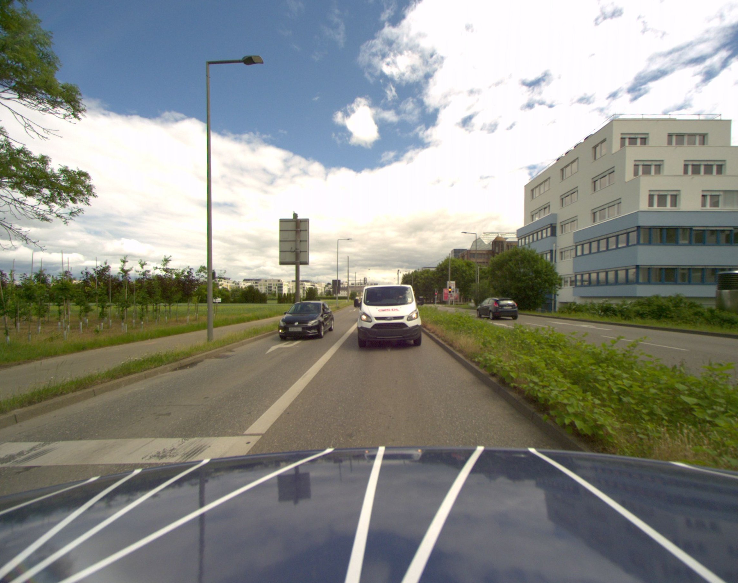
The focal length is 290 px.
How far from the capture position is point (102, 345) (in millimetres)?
13231

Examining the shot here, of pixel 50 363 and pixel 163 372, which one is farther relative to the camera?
pixel 50 363

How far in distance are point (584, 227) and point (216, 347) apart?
41.2 m

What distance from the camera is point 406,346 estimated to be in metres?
9.69

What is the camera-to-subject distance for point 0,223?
8910 mm

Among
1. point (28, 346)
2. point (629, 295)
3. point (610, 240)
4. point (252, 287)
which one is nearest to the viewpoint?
point (28, 346)

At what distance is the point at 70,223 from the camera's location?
32.9 ft

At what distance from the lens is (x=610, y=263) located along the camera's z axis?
29.4 meters

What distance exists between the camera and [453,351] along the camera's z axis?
7558 mm

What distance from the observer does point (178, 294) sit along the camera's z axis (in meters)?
27.1

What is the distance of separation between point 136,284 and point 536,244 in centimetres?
5055

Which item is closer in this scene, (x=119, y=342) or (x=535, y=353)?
(x=535, y=353)

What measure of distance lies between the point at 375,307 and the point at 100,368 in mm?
8447

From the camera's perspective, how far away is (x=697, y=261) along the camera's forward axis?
2586 cm

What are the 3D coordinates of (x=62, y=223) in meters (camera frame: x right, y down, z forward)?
(-9.81, -2.14, 9.93)

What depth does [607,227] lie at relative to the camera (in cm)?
2996

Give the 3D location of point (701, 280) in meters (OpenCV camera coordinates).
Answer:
(31.28, -1.04, 25.99)

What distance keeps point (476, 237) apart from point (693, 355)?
1251 inches

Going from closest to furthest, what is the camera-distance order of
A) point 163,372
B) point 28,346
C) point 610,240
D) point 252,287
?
1. point 163,372
2. point 28,346
3. point 610,240
4. point 252,287

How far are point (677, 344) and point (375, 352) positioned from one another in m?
9.78

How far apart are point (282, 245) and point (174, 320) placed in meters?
15.2

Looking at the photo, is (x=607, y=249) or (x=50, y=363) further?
(x=607, y=249)

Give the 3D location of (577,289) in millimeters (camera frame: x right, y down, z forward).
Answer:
(25450, -158, 34396)
